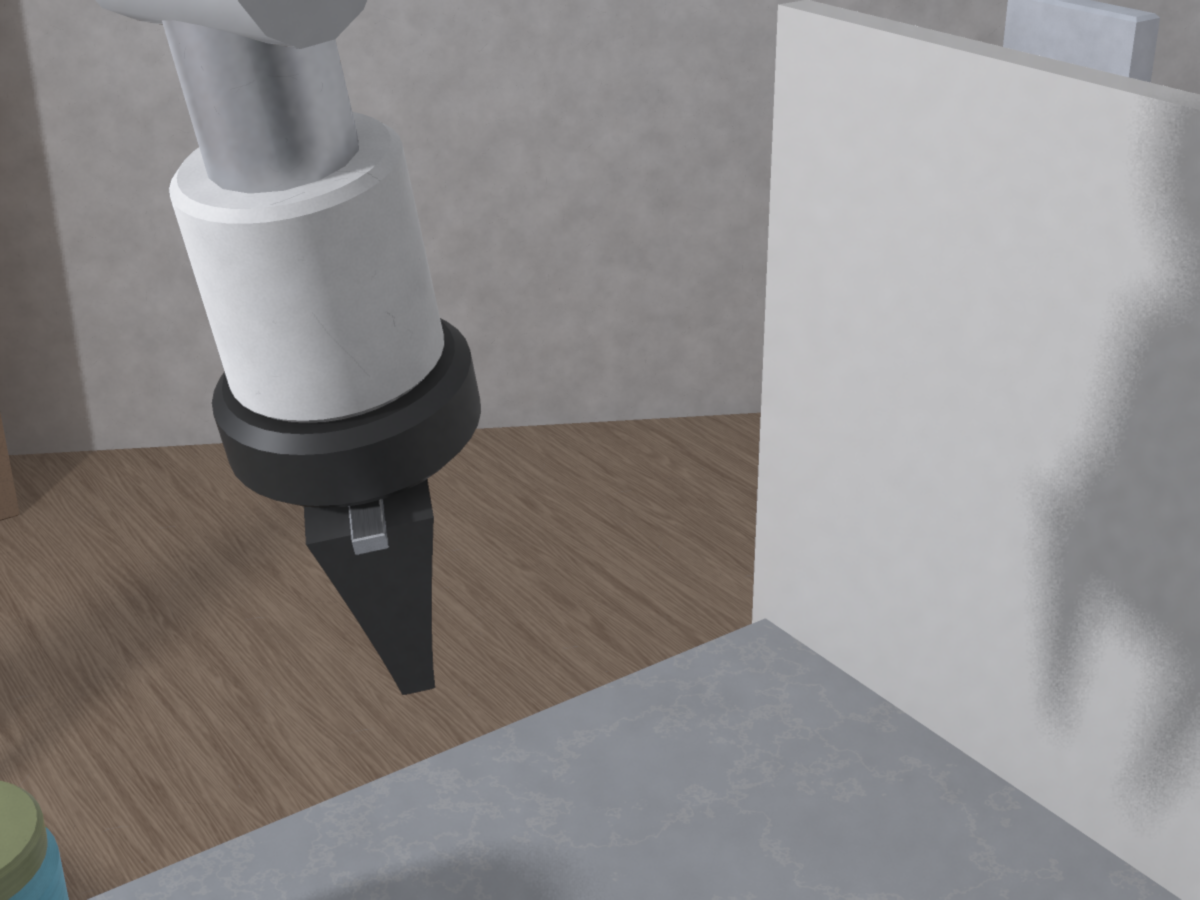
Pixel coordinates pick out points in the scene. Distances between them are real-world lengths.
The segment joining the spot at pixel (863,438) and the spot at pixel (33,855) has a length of 18.2 inches.
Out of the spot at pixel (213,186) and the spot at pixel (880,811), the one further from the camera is the spot at pixel (880,811).
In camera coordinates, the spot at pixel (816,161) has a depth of 32.9 inches.
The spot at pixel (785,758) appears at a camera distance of 33.9 inches.
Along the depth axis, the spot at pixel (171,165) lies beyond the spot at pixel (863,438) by 69.7 inches.
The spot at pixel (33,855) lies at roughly 24.2 inches from the camera.
